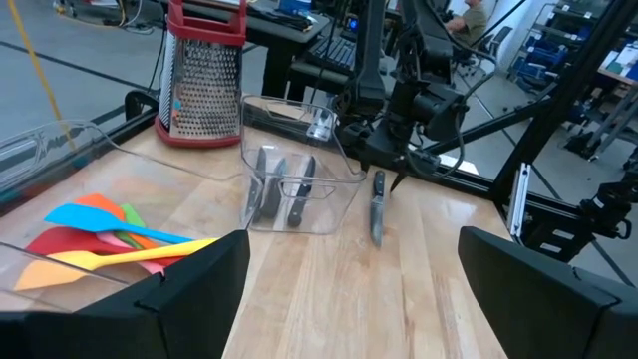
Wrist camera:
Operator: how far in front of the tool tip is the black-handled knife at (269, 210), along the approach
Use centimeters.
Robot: I'd say 29.4 cm.
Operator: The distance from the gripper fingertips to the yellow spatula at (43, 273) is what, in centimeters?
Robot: It's 36.4 cm.
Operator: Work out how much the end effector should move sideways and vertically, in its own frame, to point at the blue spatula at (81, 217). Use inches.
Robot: You'd move 11.1 in left and 4.1 in down.
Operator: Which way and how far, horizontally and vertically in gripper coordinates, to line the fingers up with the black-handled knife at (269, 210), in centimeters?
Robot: You'd move 8.0 cm left and 12.6 cm down.
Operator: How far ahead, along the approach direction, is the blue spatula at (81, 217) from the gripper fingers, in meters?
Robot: The blue spatula at (81, 217): 0.228 m.
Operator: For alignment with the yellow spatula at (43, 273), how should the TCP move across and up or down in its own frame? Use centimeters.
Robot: Go 28.9 cm left and 13.9 cm down.
